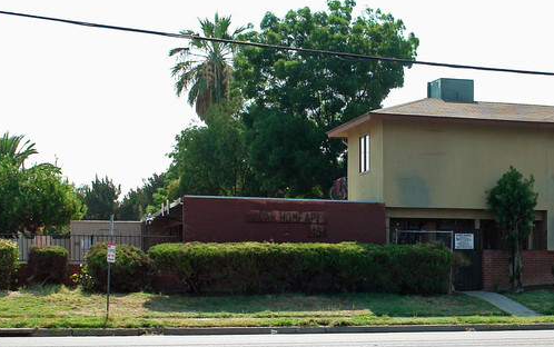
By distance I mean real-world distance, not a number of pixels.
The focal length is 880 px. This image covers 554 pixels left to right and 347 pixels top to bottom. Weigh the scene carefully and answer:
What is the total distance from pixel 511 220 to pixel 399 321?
8.99 m

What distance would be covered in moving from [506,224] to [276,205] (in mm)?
7224

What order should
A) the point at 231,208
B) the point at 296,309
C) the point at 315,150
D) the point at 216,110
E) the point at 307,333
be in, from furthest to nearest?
the point at 216,110 → the point at 315,150 → the point at 231,208 → the point at 296,309 → the point at 307,333

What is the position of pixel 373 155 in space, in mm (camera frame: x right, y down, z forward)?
(3186, -611, 29074)

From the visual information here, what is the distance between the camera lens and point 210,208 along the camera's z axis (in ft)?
84.4

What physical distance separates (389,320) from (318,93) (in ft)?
78.7

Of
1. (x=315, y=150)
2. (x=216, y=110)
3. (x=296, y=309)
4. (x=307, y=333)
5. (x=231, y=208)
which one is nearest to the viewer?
(x=307, y=333)

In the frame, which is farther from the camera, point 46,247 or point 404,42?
point 404,42

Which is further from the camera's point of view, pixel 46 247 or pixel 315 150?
pixel 315 150

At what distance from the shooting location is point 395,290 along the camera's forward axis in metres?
24.5

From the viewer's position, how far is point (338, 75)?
42158mm

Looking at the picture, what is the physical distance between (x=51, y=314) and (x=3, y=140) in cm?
3758

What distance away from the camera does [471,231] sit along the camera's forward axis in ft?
94.5

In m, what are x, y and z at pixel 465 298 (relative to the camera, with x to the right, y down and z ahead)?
(5.26, 3.51, 24.21)

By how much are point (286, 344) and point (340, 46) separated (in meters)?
28.7

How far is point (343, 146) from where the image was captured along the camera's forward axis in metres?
42.9

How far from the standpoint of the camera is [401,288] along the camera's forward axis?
2464cm

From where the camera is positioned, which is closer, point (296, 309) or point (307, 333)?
point (307, 333)

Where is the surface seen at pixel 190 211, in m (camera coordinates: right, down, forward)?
(-2.42, 1.10, 25.68)

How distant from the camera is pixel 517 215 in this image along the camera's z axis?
87.8 ft

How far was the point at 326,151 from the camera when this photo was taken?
4258 cm

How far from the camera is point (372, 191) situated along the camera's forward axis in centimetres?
2885

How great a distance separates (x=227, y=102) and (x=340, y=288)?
30048 mm
